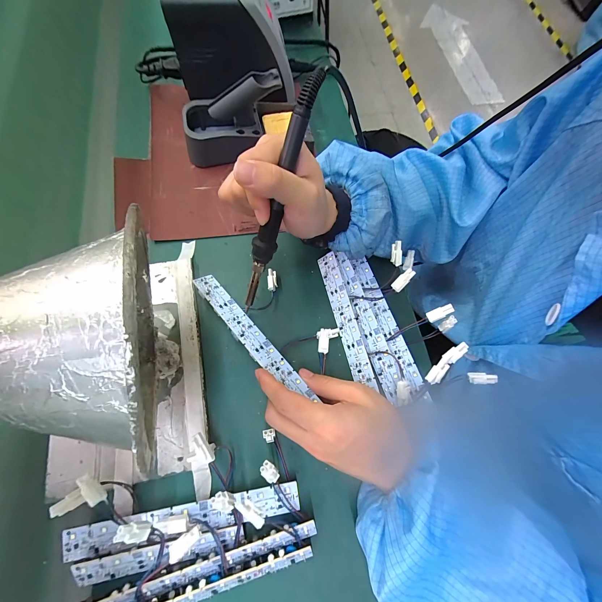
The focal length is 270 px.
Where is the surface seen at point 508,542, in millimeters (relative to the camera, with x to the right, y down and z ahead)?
(154, 179, 198)

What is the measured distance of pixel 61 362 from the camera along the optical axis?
0.122 metres

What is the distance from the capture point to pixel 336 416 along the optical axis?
0.204 meters

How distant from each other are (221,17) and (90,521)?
0.526 metres

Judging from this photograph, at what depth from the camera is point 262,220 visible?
214 mm

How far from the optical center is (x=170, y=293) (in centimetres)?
29.9

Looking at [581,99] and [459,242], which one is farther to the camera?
[459,242]

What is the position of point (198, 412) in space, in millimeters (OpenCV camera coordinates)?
(-101, 109, 262)

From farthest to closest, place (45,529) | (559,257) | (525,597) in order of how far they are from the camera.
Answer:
(45,529) > (559,257) > (525,597)

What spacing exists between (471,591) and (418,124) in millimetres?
1794

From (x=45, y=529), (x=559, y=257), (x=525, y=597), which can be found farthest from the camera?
(x=45, y=529)

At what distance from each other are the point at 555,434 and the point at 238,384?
305mm

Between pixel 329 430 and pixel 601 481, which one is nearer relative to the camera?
pixel 329 430

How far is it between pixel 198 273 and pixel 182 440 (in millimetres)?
178

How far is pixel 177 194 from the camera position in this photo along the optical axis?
1.153 ft

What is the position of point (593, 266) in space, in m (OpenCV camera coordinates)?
(0.204, -0.024, 0.186)

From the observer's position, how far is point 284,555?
0.219 m

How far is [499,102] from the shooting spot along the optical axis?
5.235ft

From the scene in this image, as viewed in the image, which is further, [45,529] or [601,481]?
[45,529]

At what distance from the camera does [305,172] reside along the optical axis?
0.680 ft

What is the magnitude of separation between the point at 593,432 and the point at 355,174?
0.960ft

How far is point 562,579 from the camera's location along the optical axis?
179mm

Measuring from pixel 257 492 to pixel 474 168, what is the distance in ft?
1.335
